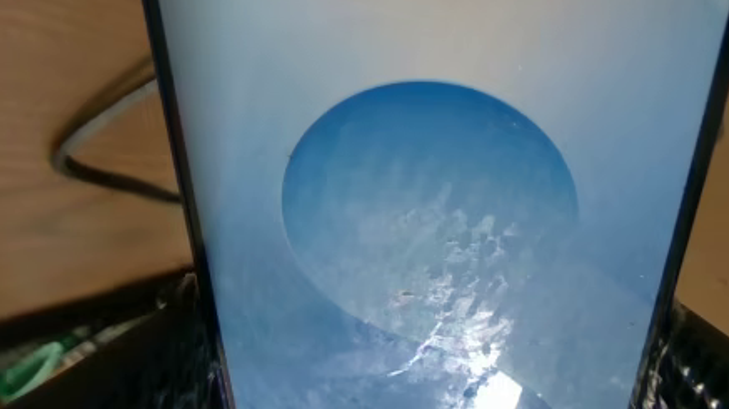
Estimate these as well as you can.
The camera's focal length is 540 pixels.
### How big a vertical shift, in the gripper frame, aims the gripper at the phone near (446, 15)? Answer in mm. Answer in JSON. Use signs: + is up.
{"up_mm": 55}

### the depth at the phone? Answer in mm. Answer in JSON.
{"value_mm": 70}

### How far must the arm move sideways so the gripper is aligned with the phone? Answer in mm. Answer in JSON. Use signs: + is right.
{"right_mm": 2}

